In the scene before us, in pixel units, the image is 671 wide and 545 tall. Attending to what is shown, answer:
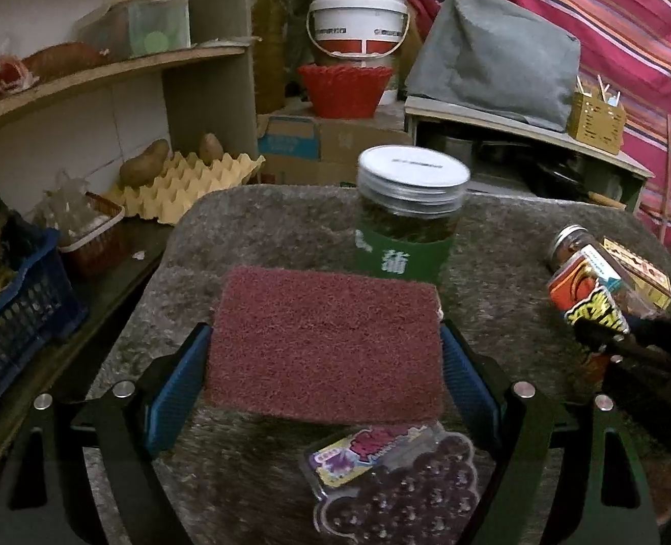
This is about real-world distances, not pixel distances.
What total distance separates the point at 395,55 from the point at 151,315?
0.925 meters

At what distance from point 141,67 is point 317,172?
1.467 ft

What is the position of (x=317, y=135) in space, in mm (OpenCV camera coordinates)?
(-38, -299, 642)

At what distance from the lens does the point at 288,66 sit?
0.816 m

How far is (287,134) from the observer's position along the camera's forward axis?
0.657 m

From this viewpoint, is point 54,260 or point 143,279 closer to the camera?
point 54,260

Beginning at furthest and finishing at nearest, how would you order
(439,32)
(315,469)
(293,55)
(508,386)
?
(293,55) → (439,32) → (315,469) → (508,386)

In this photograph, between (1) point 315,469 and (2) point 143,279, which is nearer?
(1) point 315,469

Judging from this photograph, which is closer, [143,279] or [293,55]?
[143,279]

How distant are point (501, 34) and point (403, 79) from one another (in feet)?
1.180

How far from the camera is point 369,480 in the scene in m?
0.137

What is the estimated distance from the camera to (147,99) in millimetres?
576

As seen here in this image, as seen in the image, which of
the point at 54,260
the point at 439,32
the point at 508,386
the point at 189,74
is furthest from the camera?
the point at 439,32

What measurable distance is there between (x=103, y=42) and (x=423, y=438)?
642 mm

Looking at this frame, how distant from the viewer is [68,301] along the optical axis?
29.4 cm

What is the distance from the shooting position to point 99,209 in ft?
1.250

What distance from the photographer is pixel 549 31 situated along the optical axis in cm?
48.5

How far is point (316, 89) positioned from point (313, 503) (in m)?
0.740

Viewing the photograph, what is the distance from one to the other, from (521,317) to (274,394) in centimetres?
22.4

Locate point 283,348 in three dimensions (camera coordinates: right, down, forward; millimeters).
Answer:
(-17, 26, 105)

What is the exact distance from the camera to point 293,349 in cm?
10.4

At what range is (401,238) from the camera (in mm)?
152

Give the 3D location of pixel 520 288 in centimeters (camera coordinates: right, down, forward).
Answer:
(17.4, 1.9, 26.0)
